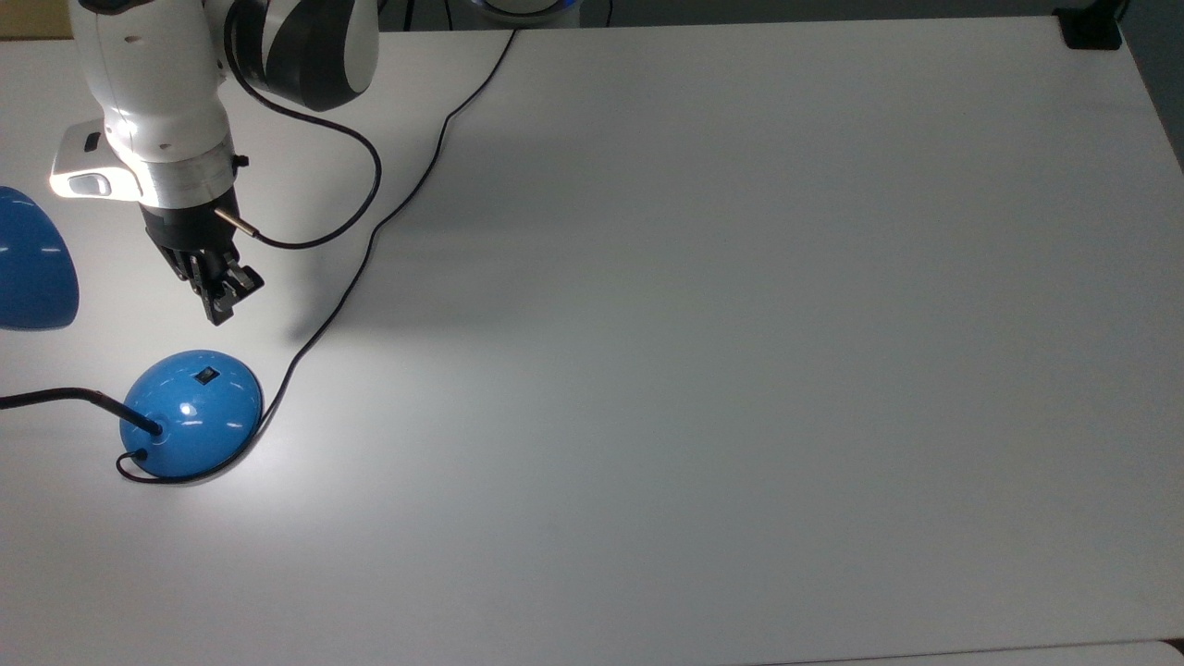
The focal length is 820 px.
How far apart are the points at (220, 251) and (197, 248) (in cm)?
2.0
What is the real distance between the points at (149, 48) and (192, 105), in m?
0.053
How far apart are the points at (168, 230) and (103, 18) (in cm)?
19.0
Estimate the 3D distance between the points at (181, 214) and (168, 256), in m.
0.121
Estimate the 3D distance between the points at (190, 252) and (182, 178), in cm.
8.5
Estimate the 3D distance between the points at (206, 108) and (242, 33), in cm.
6.2
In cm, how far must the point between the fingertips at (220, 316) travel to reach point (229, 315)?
1.7
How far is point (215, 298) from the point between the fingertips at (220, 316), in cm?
5.0
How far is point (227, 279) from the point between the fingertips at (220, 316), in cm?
6.3
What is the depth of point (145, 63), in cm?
54.5
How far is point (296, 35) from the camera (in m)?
0.601
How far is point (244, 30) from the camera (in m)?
0.605
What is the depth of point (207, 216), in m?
0.670
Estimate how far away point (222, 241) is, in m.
0.699
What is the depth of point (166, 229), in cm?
66.9
